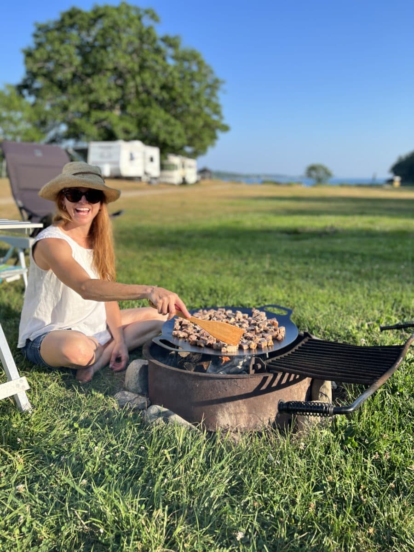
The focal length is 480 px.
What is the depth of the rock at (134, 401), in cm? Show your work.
Edges: (114, 396), (149, 405)
True span ~ 23.4 cm
Span in the image = sqrt((149 - 114)**2 + (405 - 396)**2) = 36 px
Distance from the camera = focal length * true span / span in the image = 480 * 23.4 / 36 = 312.0 cm
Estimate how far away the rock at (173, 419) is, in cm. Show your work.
Edges: (143, 419), (194, 426)
True span ~ 29.2 cm
Span in the image = sqrt((194 - 143)**2 + (426 - 419)**2) = 51 px
Distance from the camera = focal length * true span / span in the image = 480 * 29.2 / 51 = 274.8 cm
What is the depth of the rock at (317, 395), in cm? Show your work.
Edges: (323, 380), (306, 430)
True span ~ 32.7 cm
Span in the image = sqrt((323 - 306)**2 + (430 - 380)**2) = 53 px
Distance from the camera = focal length * true span / span in the image = 480 * 32.7 / 53 = 296.2 cm
